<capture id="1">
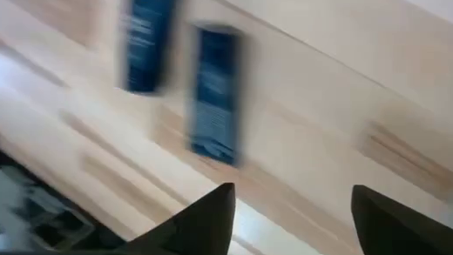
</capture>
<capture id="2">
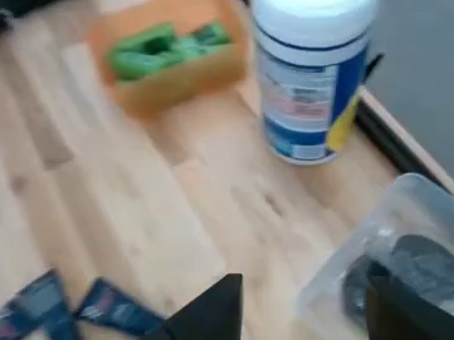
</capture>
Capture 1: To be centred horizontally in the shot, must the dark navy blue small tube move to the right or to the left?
Right
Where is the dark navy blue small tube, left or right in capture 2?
Left
